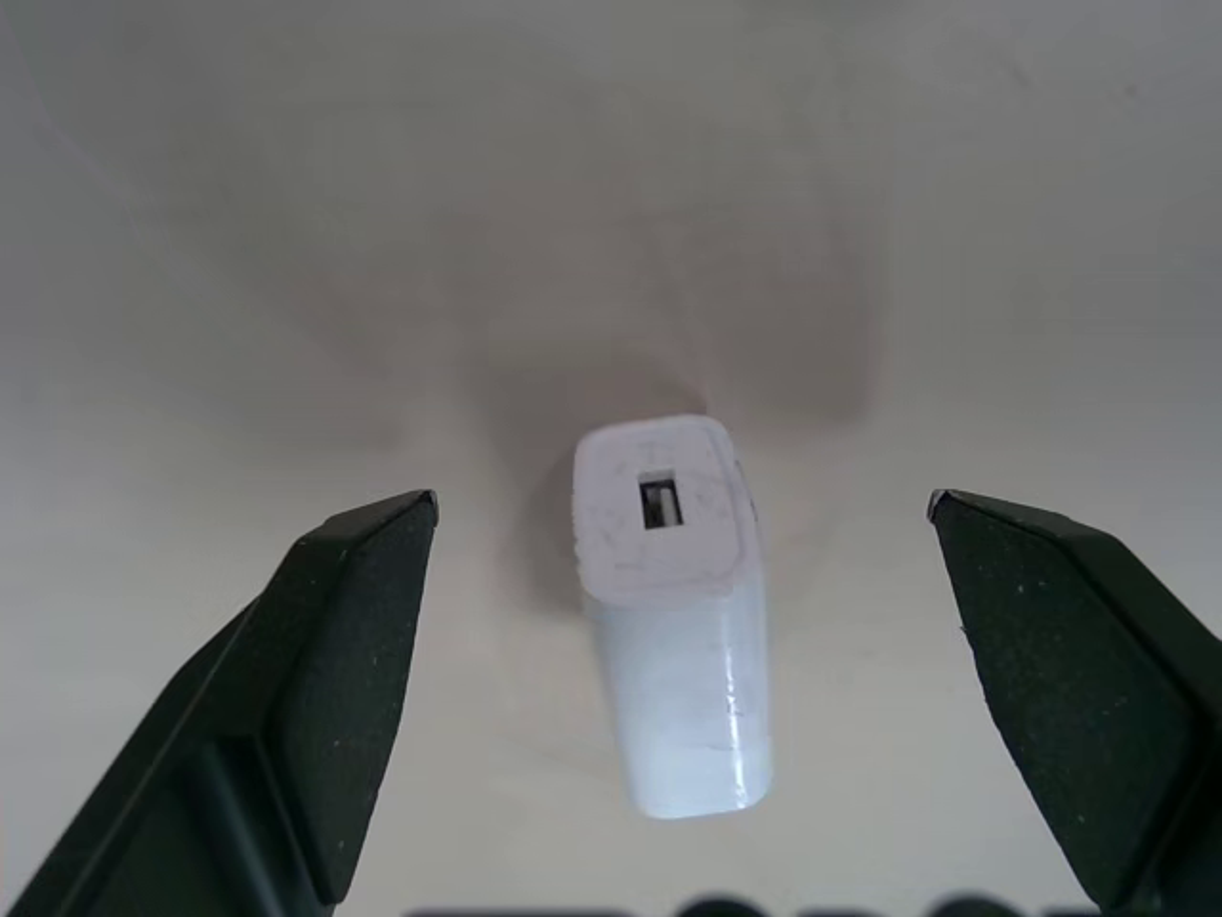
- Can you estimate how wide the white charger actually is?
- roughly 2.0 centimeters
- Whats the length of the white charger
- It comes to about 5.5 centimeters.
